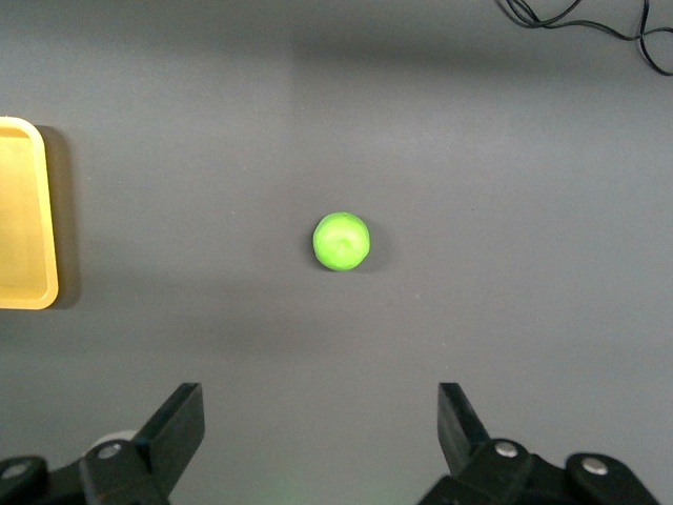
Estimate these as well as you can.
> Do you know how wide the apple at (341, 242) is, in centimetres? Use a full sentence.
Width-wise, the apple at (341, 242) comes in at 7.6 centimetres.
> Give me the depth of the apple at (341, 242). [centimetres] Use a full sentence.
The apple at (341, 242) sits 51.4 centimetres from the camera.
